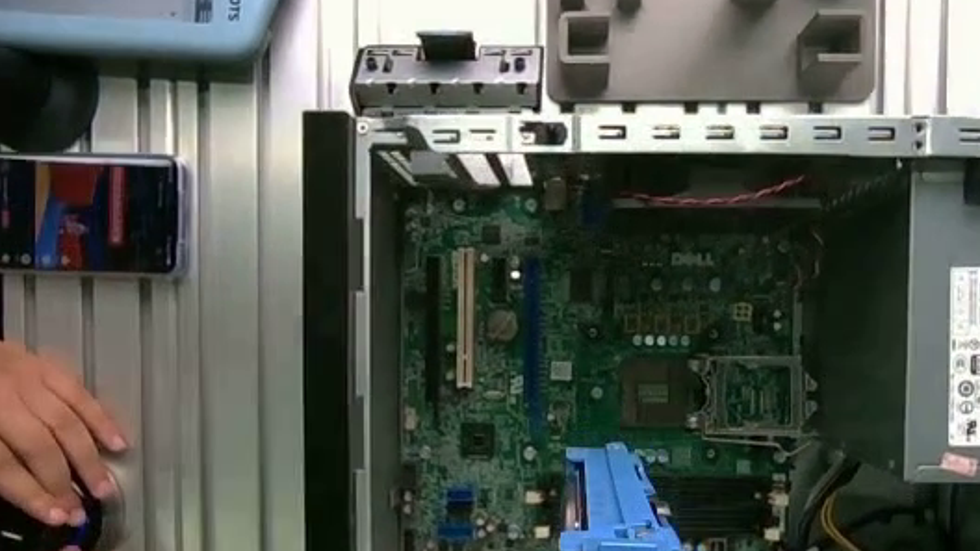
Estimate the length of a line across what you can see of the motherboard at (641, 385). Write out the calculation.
Real span ~ 24.7 cm
Endpoints: (404, 384), (811, 387)
Apparent span = sqrt((811 - 404)**2 + (387 - 384)**2) = 407 px
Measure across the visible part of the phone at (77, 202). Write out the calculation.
Real span ~ 7.6 cm
Endpoints: (77, 154), (77, 273)
Apparent span = 273 - 154 = 119 px
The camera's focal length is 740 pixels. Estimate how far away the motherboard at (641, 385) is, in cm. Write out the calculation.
Depth = focal length * real span / apparent span = 740 * 24.7 / 407 = 44.9 cm
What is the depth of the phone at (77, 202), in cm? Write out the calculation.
Depth = focal length * real span / apparent span = 740 * 7.6 / 119 = 47.3 cm
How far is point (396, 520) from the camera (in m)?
0.456
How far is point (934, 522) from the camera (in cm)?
46.1
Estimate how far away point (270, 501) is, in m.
0.486
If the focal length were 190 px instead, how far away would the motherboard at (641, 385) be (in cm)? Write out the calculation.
Depth = focal length * real span / apparent span = 190 * 24.7 / 407 = 11.5 cm
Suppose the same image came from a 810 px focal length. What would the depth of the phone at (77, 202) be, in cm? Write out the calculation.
Depth = focal length * real span / apparent span = 810 * 7.6 / 119 = 51.7 cm
